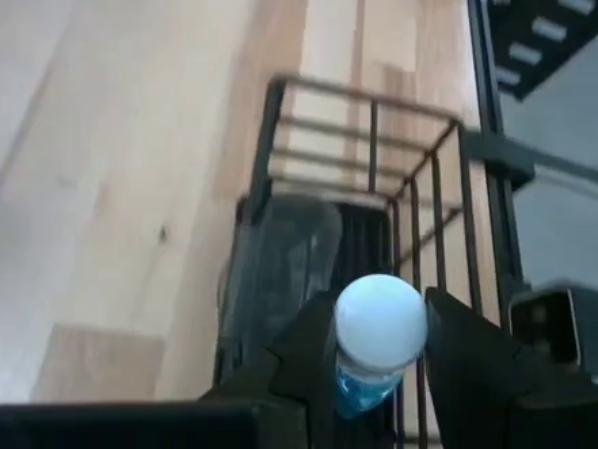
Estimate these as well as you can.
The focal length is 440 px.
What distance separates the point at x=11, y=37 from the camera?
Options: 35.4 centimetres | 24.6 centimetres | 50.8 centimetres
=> 24.6 centimetres
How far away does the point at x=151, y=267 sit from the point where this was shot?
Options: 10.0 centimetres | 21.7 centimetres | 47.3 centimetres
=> 21.7 centimetres
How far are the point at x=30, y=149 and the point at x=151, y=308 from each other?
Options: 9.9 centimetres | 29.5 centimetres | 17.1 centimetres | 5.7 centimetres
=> 9.9 centimetres
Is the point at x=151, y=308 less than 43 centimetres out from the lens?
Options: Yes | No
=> Yes
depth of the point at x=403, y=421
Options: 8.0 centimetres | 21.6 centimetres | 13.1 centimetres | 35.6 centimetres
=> 21.6 centimetres
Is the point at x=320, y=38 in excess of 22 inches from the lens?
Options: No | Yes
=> No
